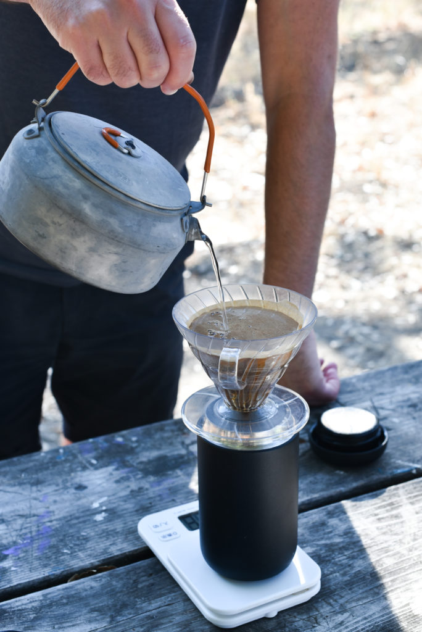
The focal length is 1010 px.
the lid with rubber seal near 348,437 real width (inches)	3.0
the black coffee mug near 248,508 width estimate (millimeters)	78
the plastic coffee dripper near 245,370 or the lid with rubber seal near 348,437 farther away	lid with rubber seal
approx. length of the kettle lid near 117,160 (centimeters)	12.9
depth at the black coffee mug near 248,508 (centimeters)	80.7
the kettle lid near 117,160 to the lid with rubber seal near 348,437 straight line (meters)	0.368
